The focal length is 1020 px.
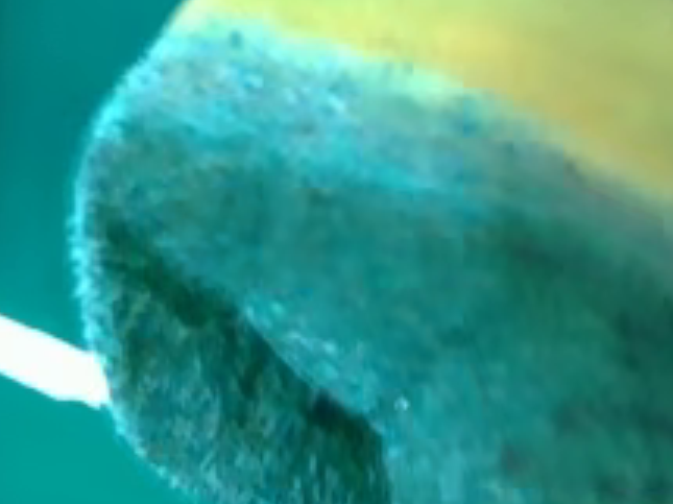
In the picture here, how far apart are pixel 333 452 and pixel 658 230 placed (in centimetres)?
3.2

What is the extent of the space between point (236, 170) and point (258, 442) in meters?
0.023

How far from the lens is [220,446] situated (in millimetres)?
85

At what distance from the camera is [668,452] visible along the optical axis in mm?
72

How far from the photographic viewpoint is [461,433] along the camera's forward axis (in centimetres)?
7.5

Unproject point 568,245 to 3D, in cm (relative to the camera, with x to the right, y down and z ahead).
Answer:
(1.6, 0.0, 6.8)

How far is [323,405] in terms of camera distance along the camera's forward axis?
81mm

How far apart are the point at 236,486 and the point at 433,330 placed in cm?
2.4

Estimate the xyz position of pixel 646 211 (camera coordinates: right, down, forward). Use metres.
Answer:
(0.021, -0.003, 0.067)

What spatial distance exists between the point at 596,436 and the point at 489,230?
0.017 m

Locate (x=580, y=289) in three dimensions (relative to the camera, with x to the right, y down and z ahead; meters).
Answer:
(0.017, 0.003, 0.069)

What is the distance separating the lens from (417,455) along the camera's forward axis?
7.6 cm

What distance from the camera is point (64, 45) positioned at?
0.748 feet

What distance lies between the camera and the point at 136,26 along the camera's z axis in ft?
0.734

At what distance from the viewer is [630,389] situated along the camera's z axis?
71 millimetres

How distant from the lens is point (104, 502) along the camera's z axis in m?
0.268
